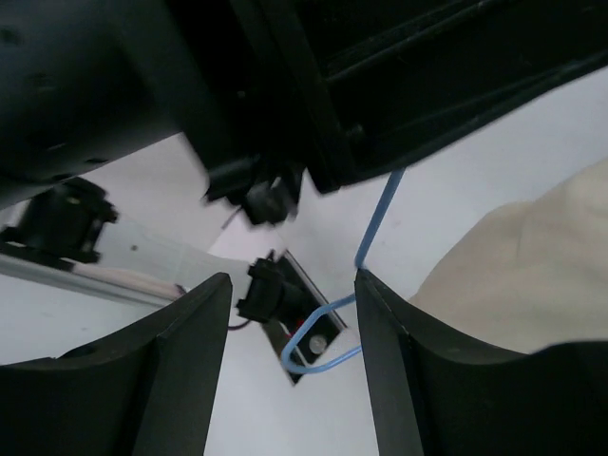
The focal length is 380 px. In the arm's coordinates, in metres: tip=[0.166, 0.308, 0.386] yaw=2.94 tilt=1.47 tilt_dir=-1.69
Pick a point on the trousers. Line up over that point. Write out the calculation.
Trousers: at (514, 256)
Where the gripper would land: (292, 279)
Offset right in the image ≈ 0.041 m
Offset up in the image ≈ 0.141 m
Image right, in the arm's axes = (cos(yaw), sin(yaw)) = (cos(2.94), sin(2.94)) = (-0.980, 0.200)
Image up, in the arm's axes = (-sin(yaw), cos(yaw)) = (-0.200, -0.980)
Move = offset right × image right + offset up × image up = 0.041 × (-0.980, 0.200) + 0.141 × (-0.200, -0.980) = (-0.068, -0.130) m
New position = tip + move = (0.166, 0.308) + (-0.068, -0.130) = (0.098, 0.178) m
Distance to move = √((-0.068)² + (-0.130)²) = 0.147 m
Lined up already (within 0.02 m)? 0.147 ≥ 0.02, so no
